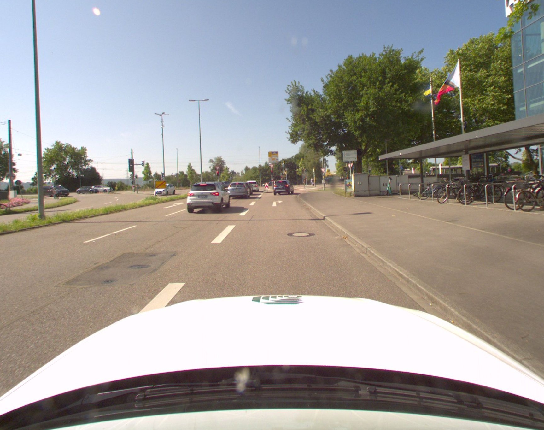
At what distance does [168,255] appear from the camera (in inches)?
266

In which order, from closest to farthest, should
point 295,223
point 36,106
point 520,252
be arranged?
1. point 520,252
2. point 295,223
3. point 36,106

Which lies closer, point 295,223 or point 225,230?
point 225,230

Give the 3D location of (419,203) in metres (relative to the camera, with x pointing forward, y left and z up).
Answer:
(13.79, -6.65, 0.52)

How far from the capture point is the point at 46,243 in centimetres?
834

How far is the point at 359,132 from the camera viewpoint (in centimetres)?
2062

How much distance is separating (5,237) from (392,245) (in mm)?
11140

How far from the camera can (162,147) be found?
181 feet

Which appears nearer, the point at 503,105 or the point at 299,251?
the point at 299,251

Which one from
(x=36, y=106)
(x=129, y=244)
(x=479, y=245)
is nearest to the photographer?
(x=479, y=245)

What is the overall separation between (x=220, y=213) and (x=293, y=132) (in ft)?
48.9

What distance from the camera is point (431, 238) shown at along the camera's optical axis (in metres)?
6.89

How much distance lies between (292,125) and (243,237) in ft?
64.4

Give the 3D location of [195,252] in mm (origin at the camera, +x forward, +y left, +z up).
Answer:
(6823, 1674, -796)

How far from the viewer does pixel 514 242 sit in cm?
600

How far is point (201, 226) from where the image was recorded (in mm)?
10710

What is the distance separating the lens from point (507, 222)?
792 centimetres

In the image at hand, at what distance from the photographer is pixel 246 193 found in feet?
85.6

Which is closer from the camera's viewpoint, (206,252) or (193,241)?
(206,252)

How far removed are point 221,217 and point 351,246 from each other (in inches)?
288

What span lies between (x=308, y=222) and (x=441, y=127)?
38.5m

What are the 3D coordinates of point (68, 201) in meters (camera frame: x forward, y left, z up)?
(36.48, 24.20, 1.64)

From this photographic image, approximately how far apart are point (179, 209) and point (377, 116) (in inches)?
548
